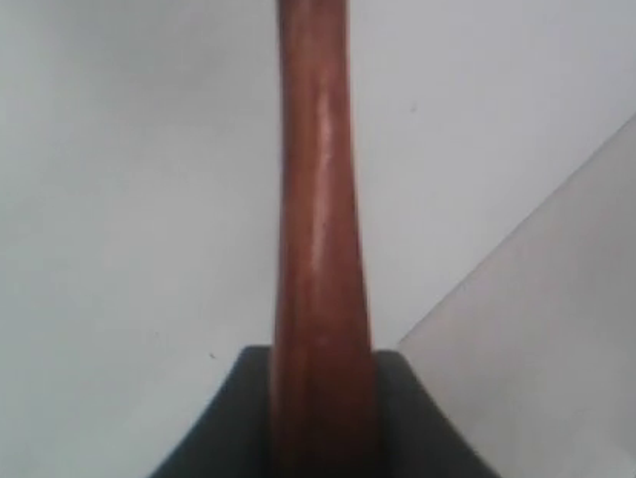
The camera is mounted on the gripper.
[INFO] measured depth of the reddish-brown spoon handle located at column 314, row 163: 9.9cm
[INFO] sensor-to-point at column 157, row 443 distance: 35.8cm
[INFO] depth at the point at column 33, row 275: 26.7cm
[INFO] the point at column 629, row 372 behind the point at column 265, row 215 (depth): 52.6cm
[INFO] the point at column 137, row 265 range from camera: 29.7cm
